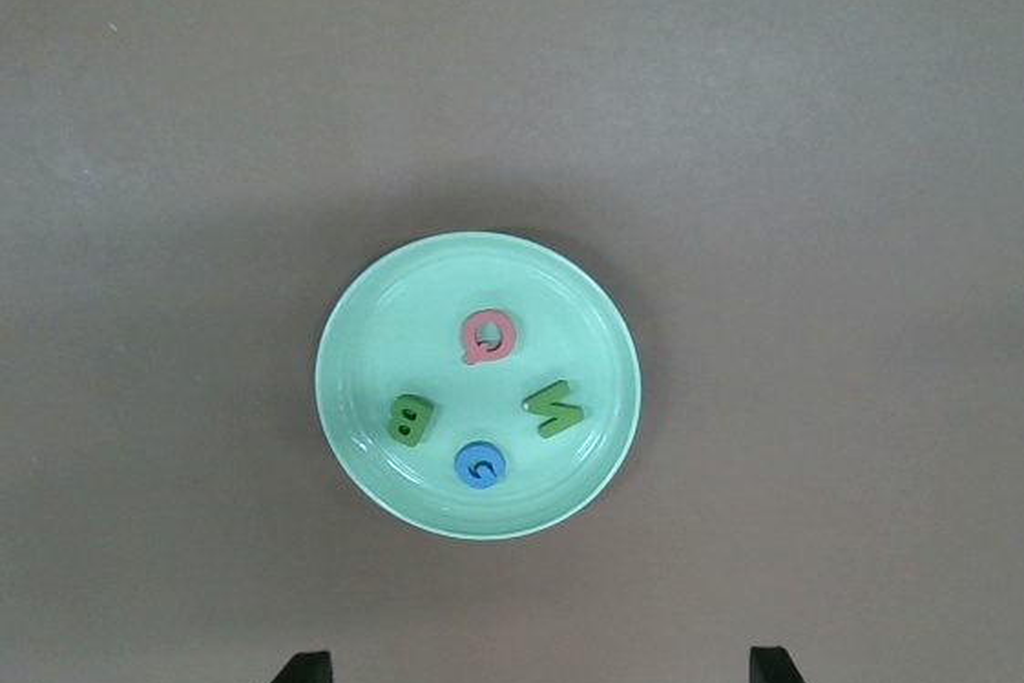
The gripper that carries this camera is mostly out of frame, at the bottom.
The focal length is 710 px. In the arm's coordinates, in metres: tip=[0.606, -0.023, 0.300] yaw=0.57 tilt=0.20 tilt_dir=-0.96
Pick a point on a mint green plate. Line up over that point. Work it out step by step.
Mint green plate: at (391, 346)
Where the gripper would land: (561, 351)
Gap right in the picture ≈ -0.107 m
Gap up in the picture ≈ 0.006 m
Picture right, in the arm's axes = (cos(yaw), sin(yaw)) = (cos(0.57), sin(0.57)) = (0.842, 0.540)
Picture up, in the arm's axes = (-sin(yaw), cos(yaw)) = (-0.540, 0.842)
Move = gap right × picture right + gap up × picture up = -0.107 × (0.842, 0.540) + 0.006 × (-0.540, 0.842) = (-0.093, -0.053) m
New position = tip + move = (0.606, -0.023) + (-0.093, -0.053) = (0.513, -0.076) m
Length of the move = √((-0.093)² + (-0.053)²) = 0.107 m
Lined up to begin with (within 0.02 m)? 0.107 ≥ 0.02, so no
